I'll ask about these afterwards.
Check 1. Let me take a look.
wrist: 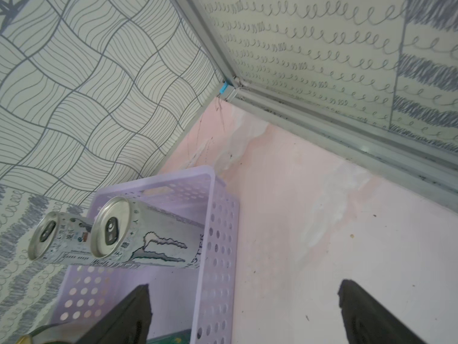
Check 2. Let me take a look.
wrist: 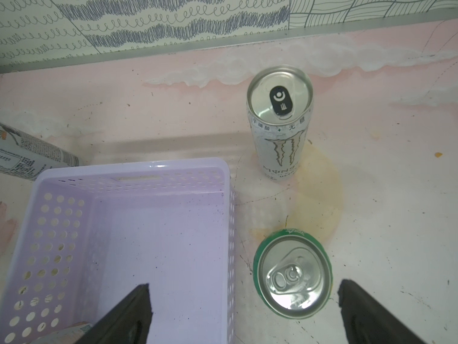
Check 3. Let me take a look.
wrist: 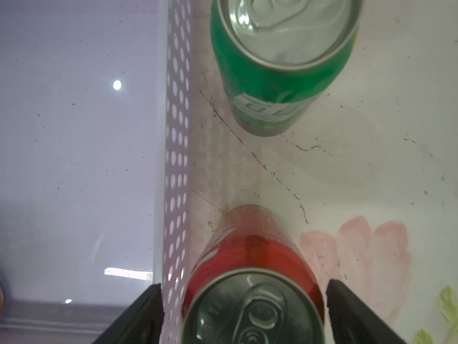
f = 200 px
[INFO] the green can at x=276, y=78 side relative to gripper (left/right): right
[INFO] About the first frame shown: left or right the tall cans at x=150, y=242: left
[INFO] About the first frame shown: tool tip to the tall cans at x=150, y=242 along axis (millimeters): 85
